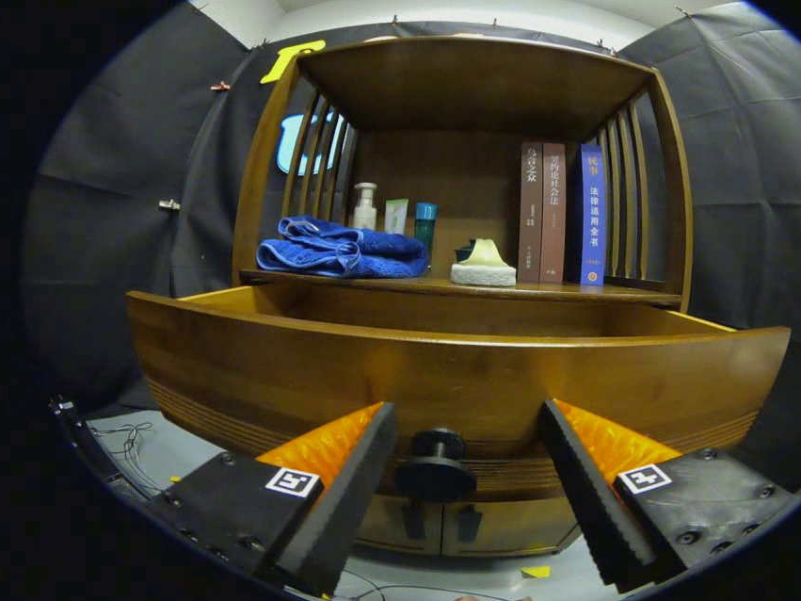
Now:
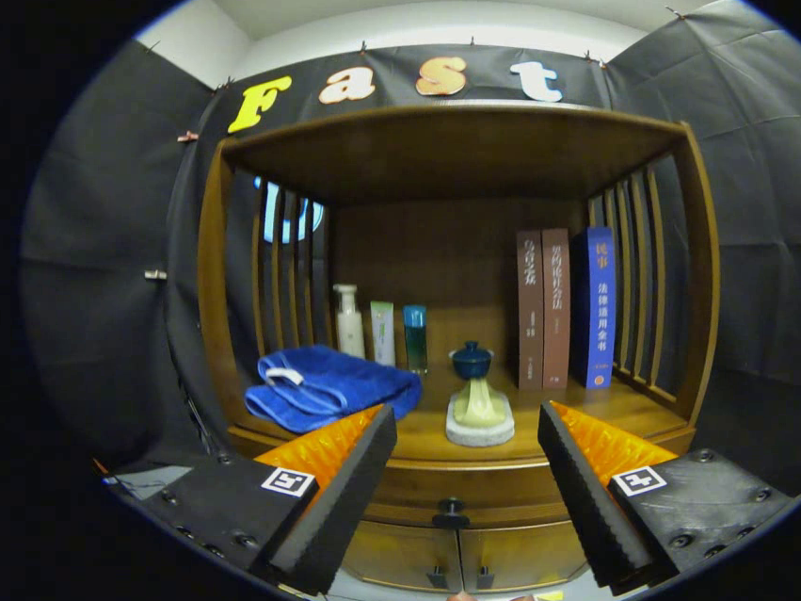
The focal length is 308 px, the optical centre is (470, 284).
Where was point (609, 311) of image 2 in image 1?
[600, 213]
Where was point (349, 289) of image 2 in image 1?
[369, 186]
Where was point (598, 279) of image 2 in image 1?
[590, 183]
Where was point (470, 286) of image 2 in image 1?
[476, 202]
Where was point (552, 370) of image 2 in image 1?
[548, 262]
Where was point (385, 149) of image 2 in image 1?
[425, 68]
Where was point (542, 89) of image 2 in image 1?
hidden
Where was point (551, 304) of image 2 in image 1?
[549, 201]
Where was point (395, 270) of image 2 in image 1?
[412, 183]
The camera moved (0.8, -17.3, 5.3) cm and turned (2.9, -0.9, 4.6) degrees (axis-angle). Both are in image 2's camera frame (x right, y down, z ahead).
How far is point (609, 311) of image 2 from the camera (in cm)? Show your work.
Match in image 1: (600, 213)
Lens distortion: too large to triangulate
Depth ≈ 40.6 cm
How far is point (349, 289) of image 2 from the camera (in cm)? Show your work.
Match in image 1: (369, 186)
Lens distortion: too large to triangulate
Depth ≈ 48.8 cm
